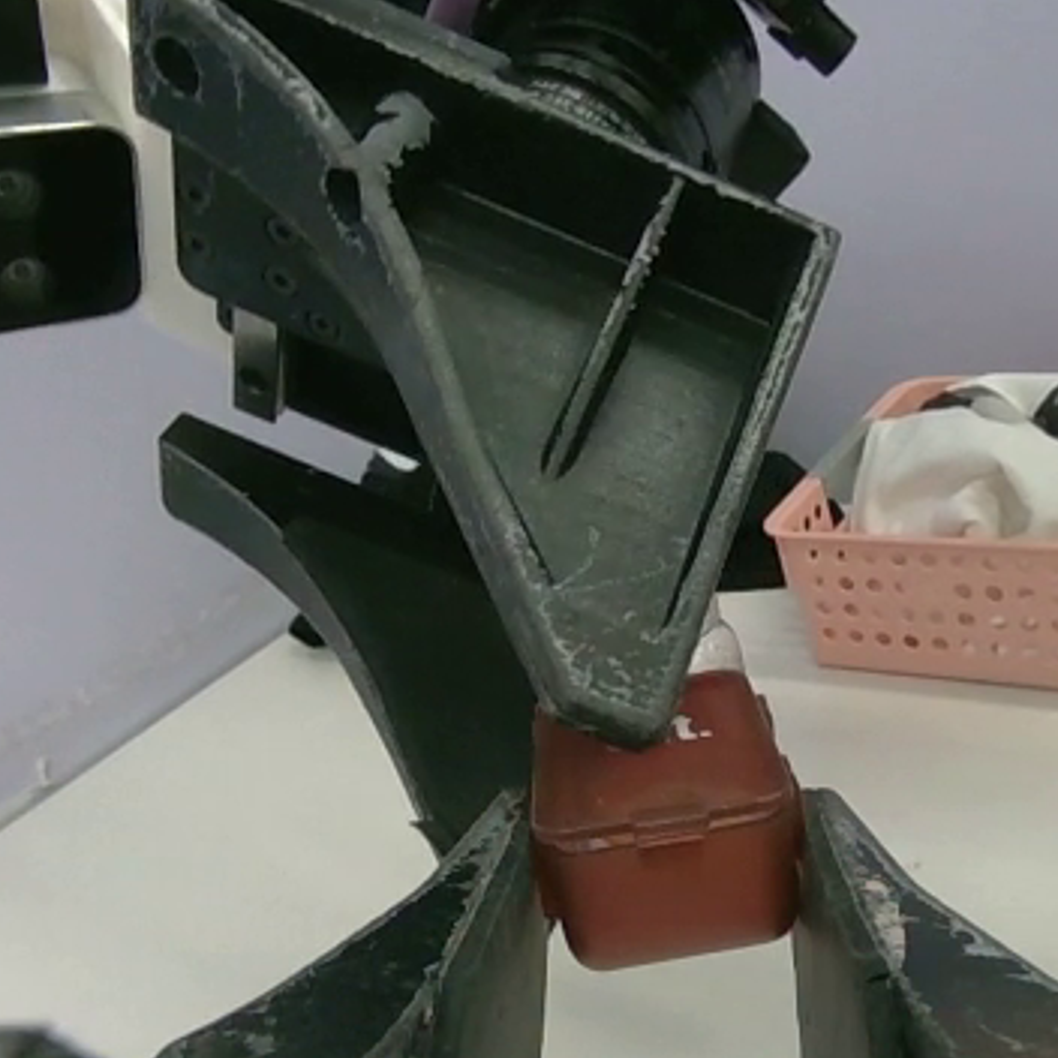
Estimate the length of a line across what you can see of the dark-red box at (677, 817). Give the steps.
Actual span ≈ 2.7 cm
Edge pixels: (535, 840), (796, 799)
Apparent span = √((796 - 535)² + (840 - 799)²) = 264 px
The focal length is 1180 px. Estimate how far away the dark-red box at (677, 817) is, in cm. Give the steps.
Distance = focal length · actual span / apparent span = 1180 · 2.7 / 264 = 12.1 cm
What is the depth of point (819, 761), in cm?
54.9
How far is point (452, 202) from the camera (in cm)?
16.2
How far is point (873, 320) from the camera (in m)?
0.773
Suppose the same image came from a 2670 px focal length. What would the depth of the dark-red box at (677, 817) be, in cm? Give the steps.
Distance = focal length · actual span / apparent span = 2670 · 2.7 / 264 = 27.3 cm
